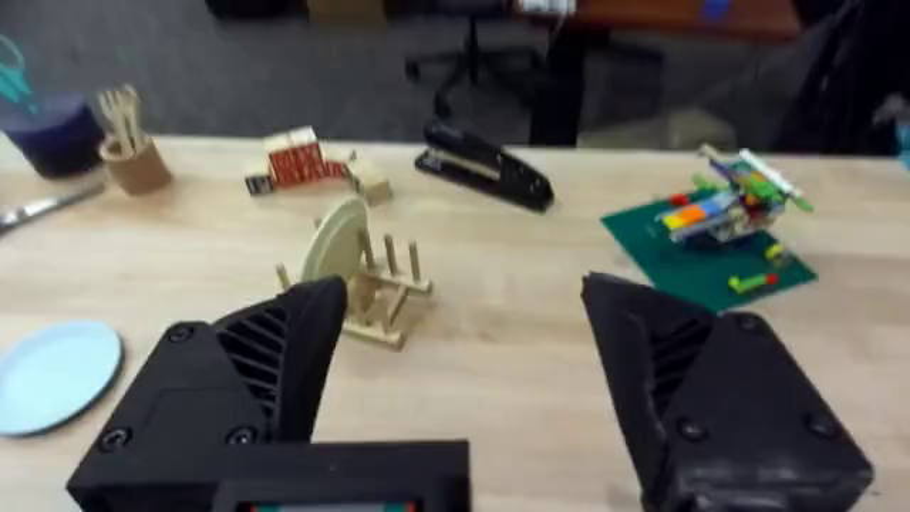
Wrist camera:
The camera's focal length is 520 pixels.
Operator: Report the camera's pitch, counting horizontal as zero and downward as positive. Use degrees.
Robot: 47
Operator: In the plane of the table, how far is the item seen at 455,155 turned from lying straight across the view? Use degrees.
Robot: 31
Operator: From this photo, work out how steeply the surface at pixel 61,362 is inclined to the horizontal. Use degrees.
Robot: 1
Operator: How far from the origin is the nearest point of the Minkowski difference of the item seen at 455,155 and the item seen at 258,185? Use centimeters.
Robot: 17.7
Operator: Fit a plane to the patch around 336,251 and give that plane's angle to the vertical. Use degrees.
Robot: 4
